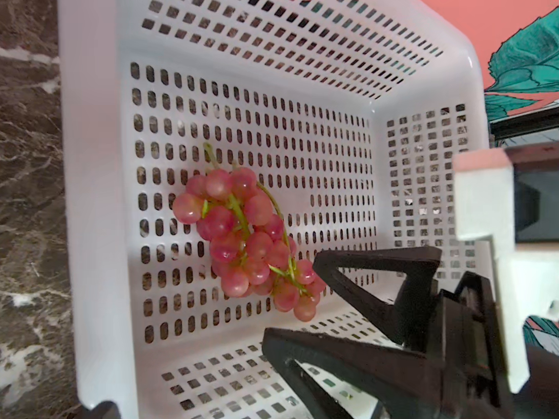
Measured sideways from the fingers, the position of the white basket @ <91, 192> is 0.07 m to the left.
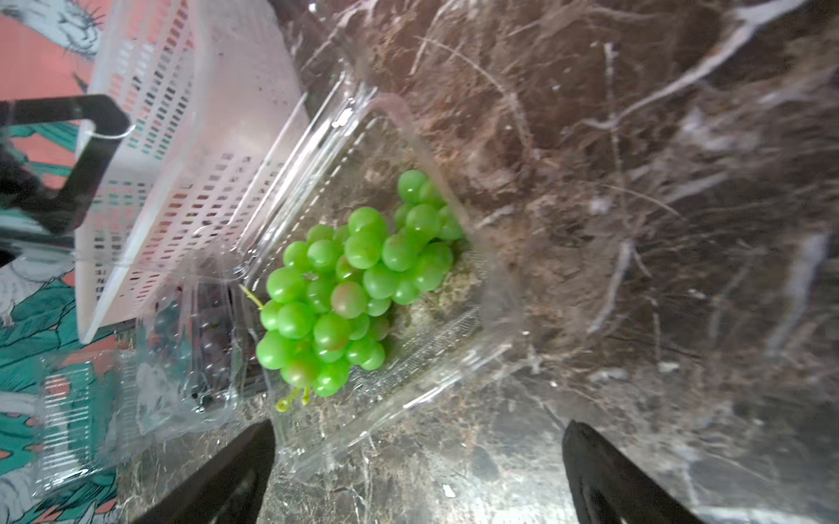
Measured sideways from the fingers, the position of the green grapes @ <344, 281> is 0.04 m to the left.
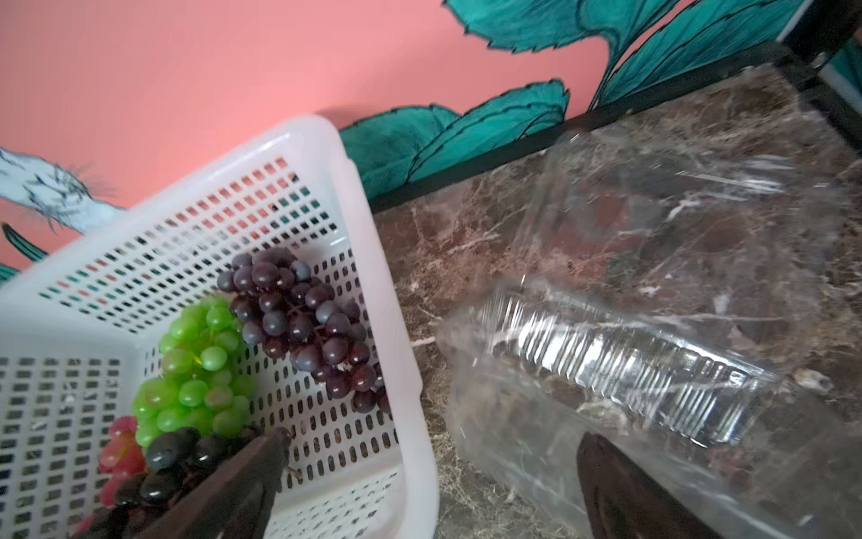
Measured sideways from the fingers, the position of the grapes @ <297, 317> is 0.10 m to the left.
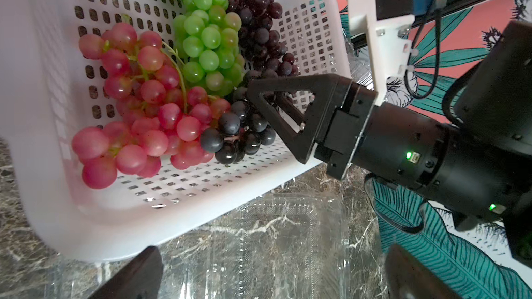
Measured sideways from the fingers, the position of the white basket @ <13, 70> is 0.10 m to the left.
